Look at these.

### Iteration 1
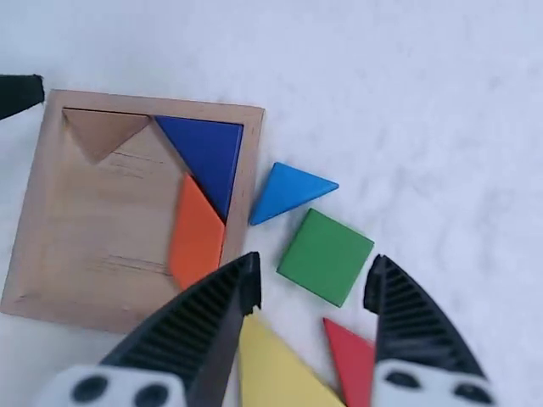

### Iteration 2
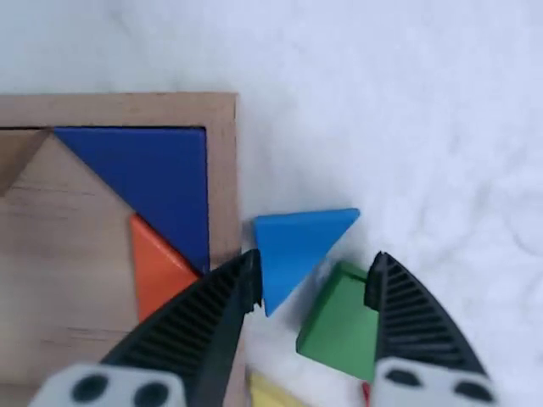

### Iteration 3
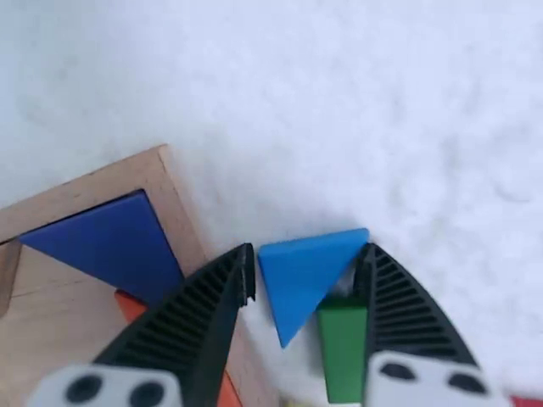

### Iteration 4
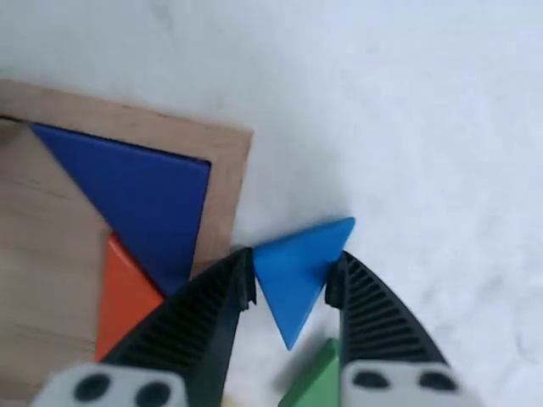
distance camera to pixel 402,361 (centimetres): 8.0
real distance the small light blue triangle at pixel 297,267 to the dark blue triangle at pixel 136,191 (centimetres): 4.9
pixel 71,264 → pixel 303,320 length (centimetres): 7.4
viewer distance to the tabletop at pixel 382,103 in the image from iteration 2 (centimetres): 11.8
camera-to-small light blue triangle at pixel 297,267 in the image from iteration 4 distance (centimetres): 11.2
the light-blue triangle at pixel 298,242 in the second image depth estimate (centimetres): 12.1
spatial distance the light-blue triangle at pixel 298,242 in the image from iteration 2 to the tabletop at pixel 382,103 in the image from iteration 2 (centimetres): 5.0
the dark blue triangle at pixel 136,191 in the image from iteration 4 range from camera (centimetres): 10.1
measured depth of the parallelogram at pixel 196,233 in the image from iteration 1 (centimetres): 19.0
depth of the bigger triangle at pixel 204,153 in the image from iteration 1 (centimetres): 19.4
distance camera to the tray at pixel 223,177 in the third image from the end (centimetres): 11.8
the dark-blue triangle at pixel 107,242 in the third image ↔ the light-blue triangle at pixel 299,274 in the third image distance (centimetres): 6.1
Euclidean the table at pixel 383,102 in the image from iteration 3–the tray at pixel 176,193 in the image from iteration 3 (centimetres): 6.6
